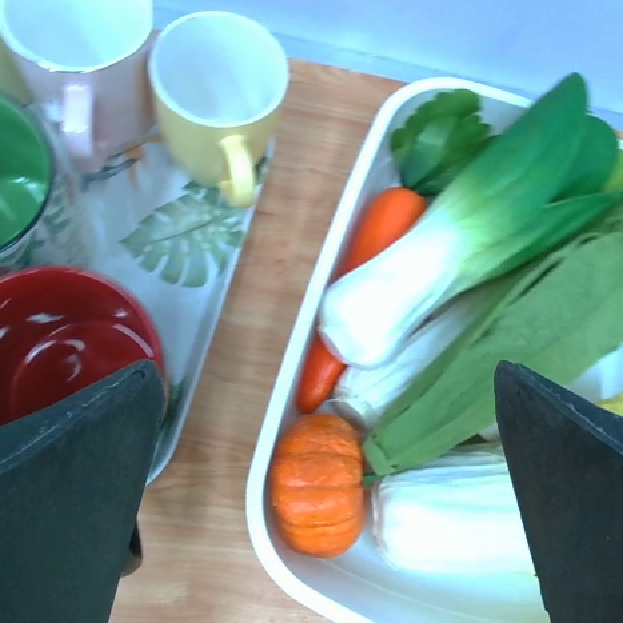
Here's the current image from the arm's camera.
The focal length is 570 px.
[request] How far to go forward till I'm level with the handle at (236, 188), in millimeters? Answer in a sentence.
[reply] The gripper's remaining advance to be level with the handle at (236, 188) is 181 mm.
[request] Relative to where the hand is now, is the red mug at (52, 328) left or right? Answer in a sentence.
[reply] Relative to the end effector, the red mug at (52, 328) falls on the left.
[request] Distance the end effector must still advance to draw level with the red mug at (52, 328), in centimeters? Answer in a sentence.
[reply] Measured along the approach axis, the fingertips are short of the red mug at (52, 328) by 12.2 cm.
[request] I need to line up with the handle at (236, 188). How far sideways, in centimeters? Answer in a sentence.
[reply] The side-to-side move that centers the gripper on the handle at (236, 188) is 5.0 cm left.
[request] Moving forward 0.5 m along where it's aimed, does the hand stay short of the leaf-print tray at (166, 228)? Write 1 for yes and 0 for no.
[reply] 0
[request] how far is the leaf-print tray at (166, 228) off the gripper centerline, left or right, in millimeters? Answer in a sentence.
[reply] The left-right offset of the leaf-print tray at (166, 228) with respect to the end effector is 114 mm left.
